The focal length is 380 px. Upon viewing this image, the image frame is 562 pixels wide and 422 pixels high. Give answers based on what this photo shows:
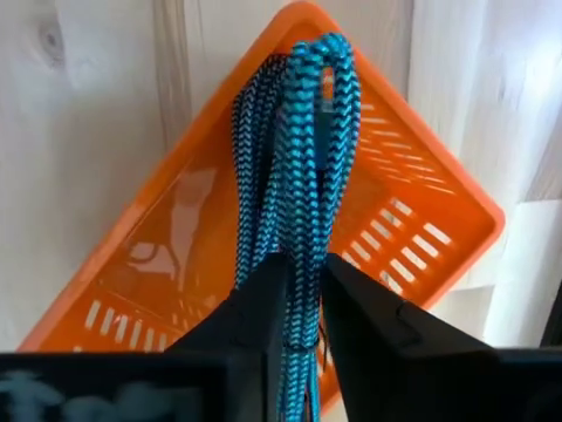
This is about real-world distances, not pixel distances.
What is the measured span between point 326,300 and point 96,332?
0.344ft

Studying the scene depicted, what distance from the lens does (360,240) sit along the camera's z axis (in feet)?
0.62

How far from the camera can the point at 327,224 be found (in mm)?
97

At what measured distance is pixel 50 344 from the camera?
0.13 m

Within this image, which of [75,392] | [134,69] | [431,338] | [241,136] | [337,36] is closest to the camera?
[75,392]

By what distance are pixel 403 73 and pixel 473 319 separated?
6.52 inches

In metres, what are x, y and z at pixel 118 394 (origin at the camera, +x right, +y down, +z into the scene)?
(-0.015, 0.017, 0.036)

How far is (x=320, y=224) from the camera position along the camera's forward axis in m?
0.10

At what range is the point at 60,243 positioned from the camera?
0.16m

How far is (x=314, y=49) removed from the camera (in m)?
0.09

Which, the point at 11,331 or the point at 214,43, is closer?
the point at 214,43

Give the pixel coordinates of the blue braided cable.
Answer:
(294, 176)

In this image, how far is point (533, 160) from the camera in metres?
0.21

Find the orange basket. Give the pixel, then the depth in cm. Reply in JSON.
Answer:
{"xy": [393, 201], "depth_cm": 18.3}

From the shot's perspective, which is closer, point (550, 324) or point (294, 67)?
point (294, 67)

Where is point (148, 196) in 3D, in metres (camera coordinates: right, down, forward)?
(-0.037, -0.004, 0.106)

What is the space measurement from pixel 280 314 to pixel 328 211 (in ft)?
0.10

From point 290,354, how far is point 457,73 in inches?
5.91

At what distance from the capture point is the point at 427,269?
0.518 ft
